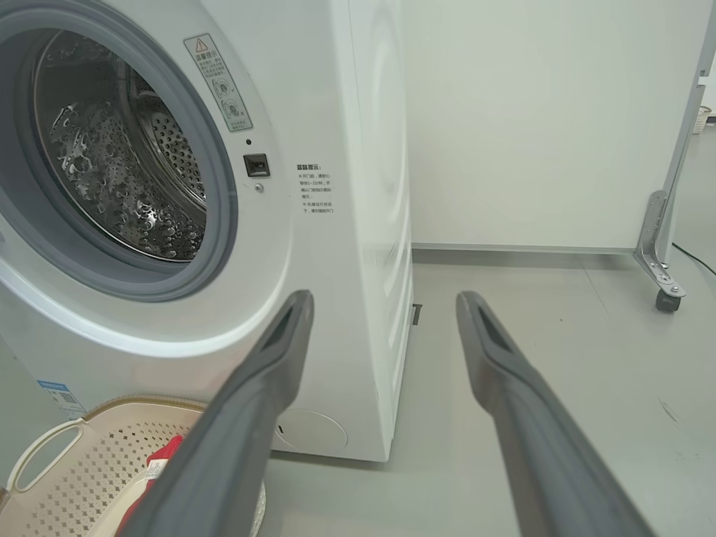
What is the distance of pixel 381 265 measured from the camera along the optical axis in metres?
0.43

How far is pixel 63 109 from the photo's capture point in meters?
0.46

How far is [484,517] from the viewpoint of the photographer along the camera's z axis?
42.3cm

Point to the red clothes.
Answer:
[154,469]

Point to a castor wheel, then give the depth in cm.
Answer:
(667, 300), 71.6 cm

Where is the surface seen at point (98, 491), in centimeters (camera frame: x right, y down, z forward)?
(-34.8, 29.7, 46.7)

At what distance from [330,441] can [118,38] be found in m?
0.47

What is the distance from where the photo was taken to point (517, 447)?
0.07m

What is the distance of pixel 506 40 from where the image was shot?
0.73 metres

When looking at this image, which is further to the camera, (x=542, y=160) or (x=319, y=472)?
(x=542, y=160)

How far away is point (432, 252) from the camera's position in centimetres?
106.9

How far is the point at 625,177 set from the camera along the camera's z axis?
78.3 centimetres

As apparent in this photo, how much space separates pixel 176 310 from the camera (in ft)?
1.41

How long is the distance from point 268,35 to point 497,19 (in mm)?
642

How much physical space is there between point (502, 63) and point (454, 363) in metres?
0.60

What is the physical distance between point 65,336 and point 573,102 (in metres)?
0.96

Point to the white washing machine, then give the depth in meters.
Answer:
(348, 223), 0.315 meters

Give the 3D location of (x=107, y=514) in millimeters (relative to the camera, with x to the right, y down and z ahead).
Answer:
(-338, 331, 468)

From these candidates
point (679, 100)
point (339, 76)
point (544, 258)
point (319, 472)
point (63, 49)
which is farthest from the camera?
point (544, 258)

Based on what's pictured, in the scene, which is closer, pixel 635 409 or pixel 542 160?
pixel 635 409

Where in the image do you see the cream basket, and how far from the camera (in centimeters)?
(80, 462), 45.2 centimeters
